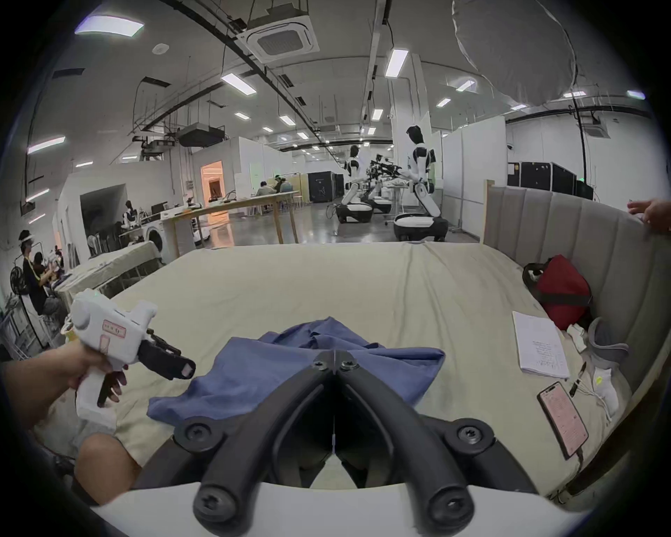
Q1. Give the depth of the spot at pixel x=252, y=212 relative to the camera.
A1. Approx. 658.8 cm.

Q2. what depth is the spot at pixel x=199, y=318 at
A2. Approx. 48.9 cm.

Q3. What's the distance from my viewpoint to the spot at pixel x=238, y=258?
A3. Approx. 97.7 cm.

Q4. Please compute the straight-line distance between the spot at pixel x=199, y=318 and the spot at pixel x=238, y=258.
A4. Approx. 54.0 cm.

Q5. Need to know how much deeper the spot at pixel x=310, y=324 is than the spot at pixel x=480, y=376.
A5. Approx. 17.7 cm.

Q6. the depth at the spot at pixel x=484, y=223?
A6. Approx. 91.9 cm.

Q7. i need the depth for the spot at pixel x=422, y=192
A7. Approx. 222.6 cm.

